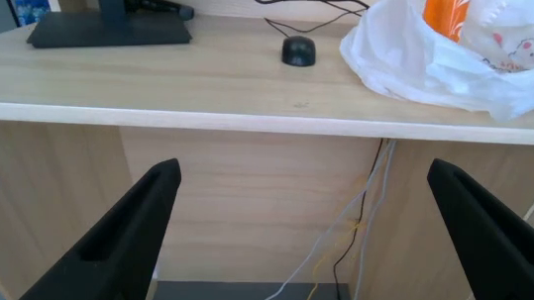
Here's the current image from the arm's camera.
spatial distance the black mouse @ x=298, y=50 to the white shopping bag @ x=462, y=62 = 23.5 cm.
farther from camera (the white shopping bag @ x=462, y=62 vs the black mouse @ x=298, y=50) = The black mouse.
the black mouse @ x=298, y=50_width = 5.0 cm.
